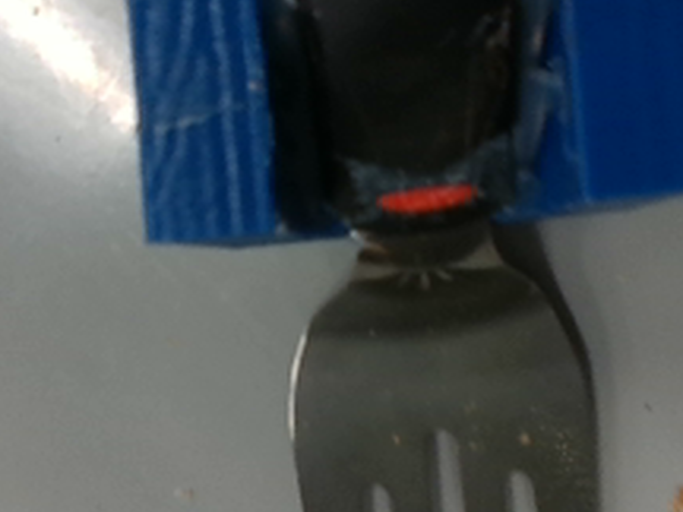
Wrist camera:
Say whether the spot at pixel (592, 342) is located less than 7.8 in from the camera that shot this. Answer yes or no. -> Yes.
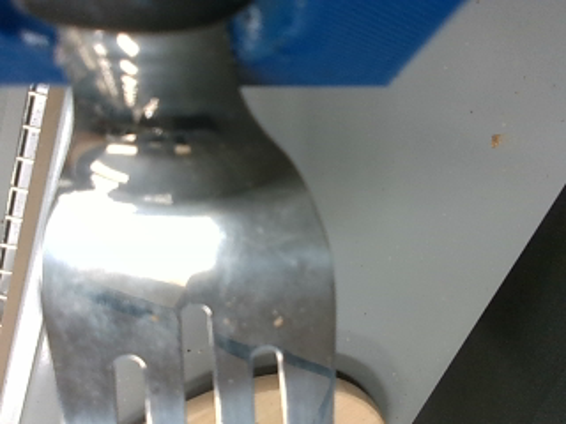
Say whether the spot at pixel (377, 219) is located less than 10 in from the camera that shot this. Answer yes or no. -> Yes.
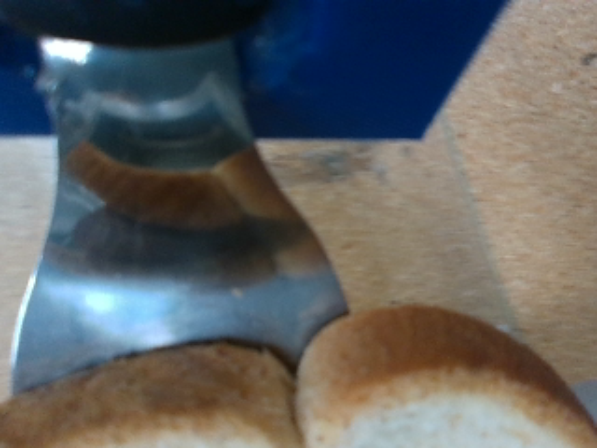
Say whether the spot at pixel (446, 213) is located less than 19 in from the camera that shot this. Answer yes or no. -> Yes.
